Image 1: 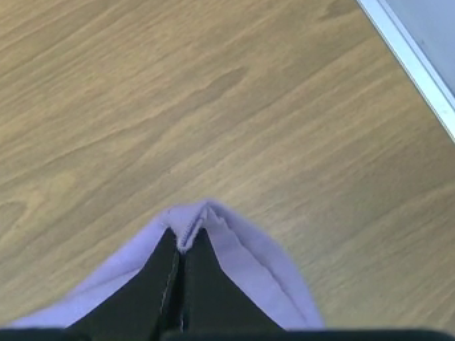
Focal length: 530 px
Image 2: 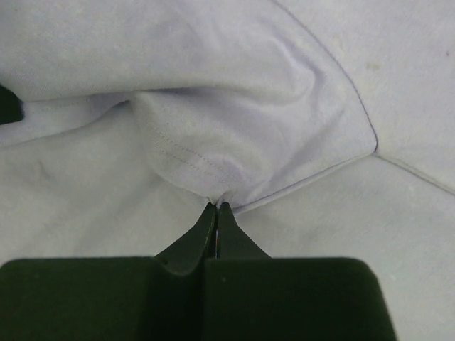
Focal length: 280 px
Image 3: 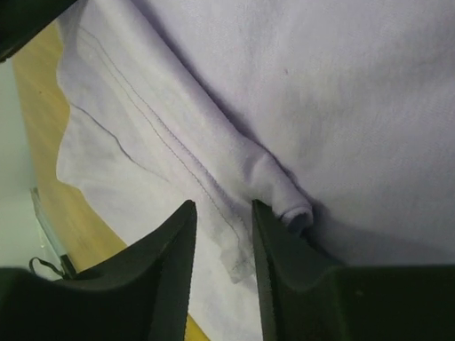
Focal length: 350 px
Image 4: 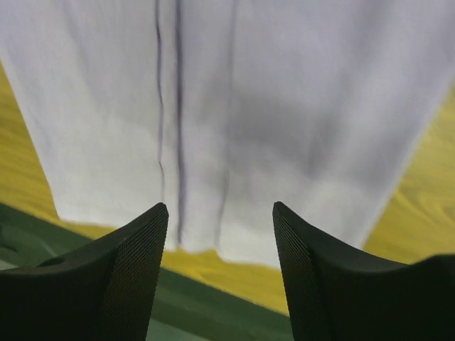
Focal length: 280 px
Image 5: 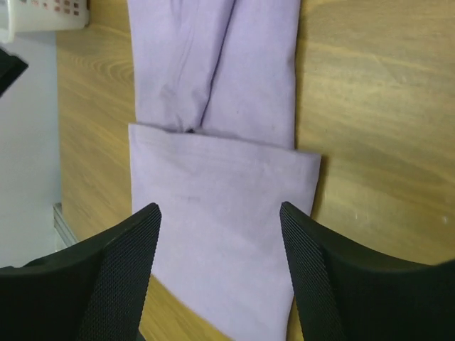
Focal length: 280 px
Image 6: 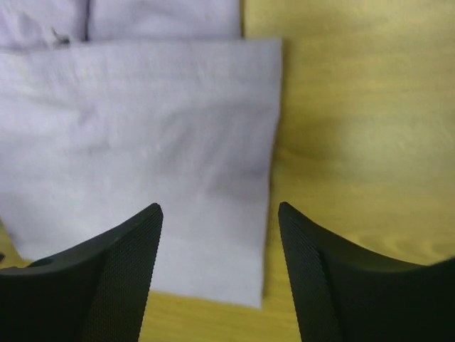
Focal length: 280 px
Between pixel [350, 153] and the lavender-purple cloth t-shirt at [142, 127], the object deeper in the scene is the lavender-purple cloth t-shirt at [142, 127].
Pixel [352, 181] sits 0.17 metres from the camera.
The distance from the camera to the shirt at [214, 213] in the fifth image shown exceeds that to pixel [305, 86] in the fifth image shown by 0.08 metres.
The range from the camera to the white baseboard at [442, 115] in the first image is 0.28 metres.
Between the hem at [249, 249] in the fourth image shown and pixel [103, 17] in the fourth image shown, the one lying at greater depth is the hem at [249, 249] in the fourth image shown.
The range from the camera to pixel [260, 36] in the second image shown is 0.15 metres.
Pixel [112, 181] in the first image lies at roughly 0.27 metres from the camera.
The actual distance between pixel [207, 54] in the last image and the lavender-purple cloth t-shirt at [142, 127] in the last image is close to 0.07 metres.
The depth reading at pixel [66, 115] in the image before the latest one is 0.54 metres.
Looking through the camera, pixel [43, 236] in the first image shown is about 0.26 metres away.
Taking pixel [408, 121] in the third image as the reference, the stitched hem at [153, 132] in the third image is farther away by 0.10 metres.
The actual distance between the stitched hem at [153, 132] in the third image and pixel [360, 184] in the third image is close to 0.12 metres.
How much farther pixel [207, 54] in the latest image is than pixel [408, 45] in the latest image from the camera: 0.03 metres.
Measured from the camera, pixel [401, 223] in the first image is 0.26 metres away.
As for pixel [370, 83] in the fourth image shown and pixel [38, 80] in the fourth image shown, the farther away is pixel [38, 80] in the fourth image shown.
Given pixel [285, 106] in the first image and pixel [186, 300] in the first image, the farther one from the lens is pixel [285, 106] in the first image.
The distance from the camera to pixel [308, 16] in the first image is 0.29 metres.
